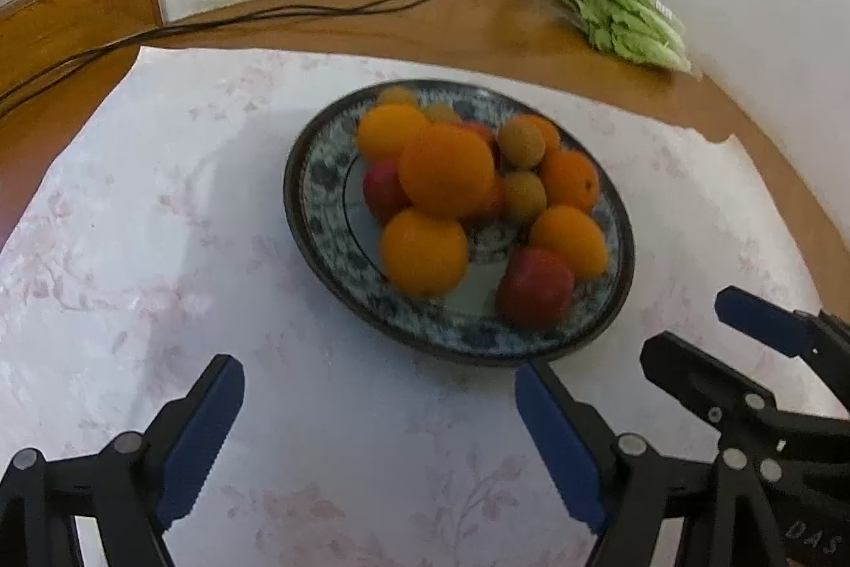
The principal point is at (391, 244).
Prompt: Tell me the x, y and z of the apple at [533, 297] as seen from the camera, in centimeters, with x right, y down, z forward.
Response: (5.7, 1.6, 14.0)

